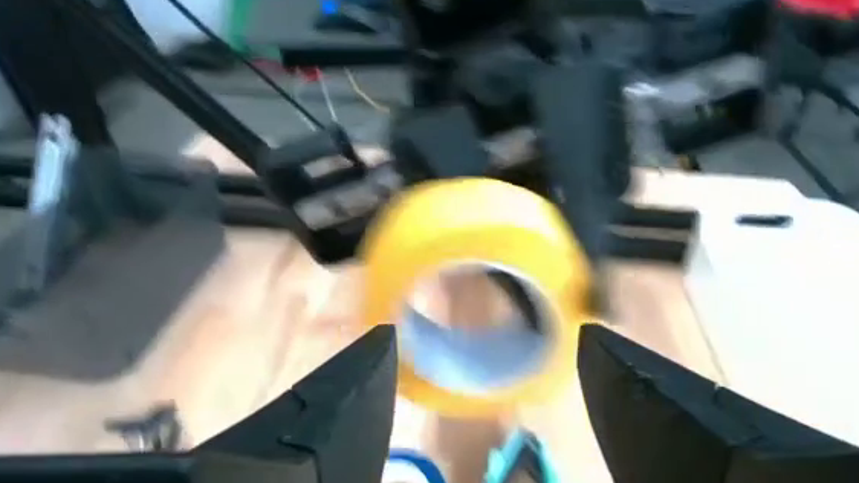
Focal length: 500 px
If the goal is alignment with the blue tape roll near (402, 456), is the correct sideways move for the gripper right or left?
Answer: Left.
The yellow tape roll near (477, 220) doesn't move, so does the blue tape roll near (402, 456) have to travel farther from the camera or closer to the camera to get to it?
Answer: Closer.
In image coordinates, must the yellow tape roll near (477, 220) move up or down to reach the blue tape roll near (402, 456)?
Answer: Down.
